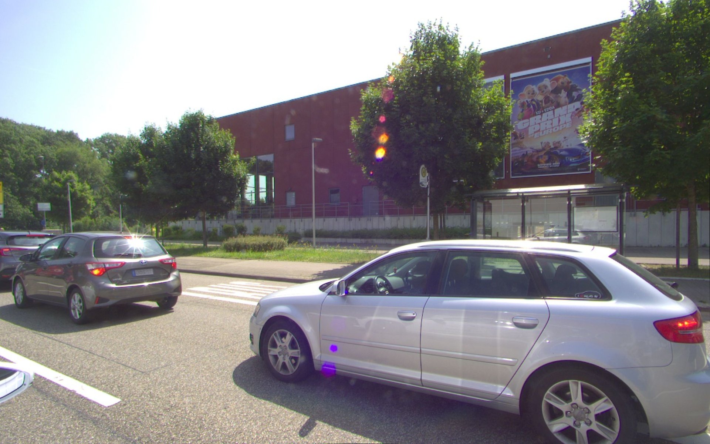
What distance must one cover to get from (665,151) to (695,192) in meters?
1.93

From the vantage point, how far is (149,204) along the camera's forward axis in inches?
987

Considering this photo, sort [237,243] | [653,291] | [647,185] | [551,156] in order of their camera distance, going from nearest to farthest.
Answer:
[653,291]
[647,185]
[237,243]
[551,156]

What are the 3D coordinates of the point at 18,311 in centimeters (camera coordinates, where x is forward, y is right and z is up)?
(690, -641, -152)

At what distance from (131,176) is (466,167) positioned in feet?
71.8

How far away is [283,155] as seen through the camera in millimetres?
33382

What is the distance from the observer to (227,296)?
341 inches

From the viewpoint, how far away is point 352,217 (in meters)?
29.5

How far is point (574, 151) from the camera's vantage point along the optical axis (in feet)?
70.2

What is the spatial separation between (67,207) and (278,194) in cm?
2538

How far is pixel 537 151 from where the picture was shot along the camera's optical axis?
73.6ft

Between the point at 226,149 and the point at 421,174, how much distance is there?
544 inches

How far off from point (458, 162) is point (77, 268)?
34.1 ft

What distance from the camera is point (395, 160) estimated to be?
39.7 ft

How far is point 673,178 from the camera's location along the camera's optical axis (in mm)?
9412

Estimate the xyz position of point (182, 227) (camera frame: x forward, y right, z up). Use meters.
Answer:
(35.59, -17.01, 0.12)

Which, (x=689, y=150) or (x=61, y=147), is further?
(x=61, y=147)

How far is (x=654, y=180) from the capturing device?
10.6 m

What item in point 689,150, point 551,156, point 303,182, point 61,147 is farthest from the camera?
point 61,147

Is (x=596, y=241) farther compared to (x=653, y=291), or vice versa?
(x=596, y=241)

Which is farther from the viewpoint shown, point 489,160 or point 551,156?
point 551,156

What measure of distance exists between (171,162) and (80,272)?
53.9 ft

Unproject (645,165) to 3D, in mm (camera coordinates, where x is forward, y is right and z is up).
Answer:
(9486, 7590, 1594)
